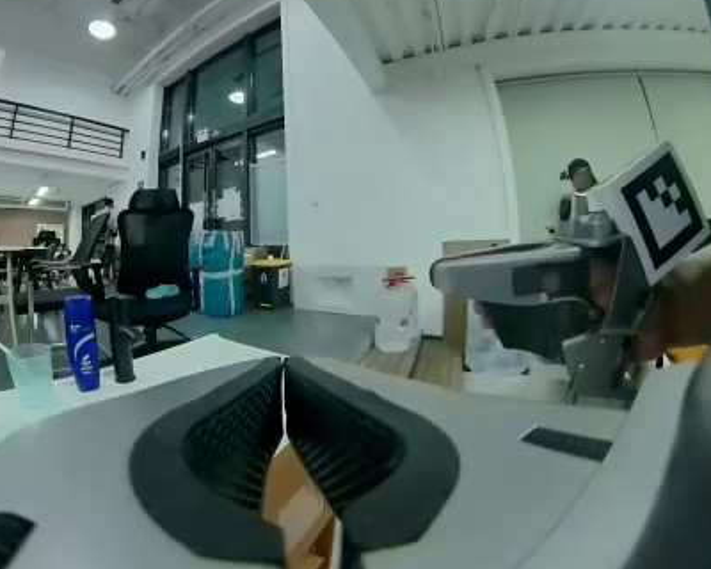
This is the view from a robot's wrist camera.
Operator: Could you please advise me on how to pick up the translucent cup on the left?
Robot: Grip it gently around its sides and keep it upright, so that it isn't crushed or tipped over.
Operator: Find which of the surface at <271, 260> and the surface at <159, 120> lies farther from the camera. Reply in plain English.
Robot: My answer is the surface at <159, 120>.
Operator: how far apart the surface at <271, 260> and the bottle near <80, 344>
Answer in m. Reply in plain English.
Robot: I get 2.76 metres.
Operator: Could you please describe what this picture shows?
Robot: A wrist-level view past a gripper's dark, ribbed fingers shows a pale table with a few upright items on it, another gripper-like device with a black-and-white square marker on the right, and an office-like room with black chairs and tall windows behind.
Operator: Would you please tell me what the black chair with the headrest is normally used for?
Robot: Sitting, usually at a desk.
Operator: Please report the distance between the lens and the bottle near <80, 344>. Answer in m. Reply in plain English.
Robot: Roughly 0.31 metres from the viewpoint.
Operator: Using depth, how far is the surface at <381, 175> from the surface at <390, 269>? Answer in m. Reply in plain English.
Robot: I'd say 0.96 metres.
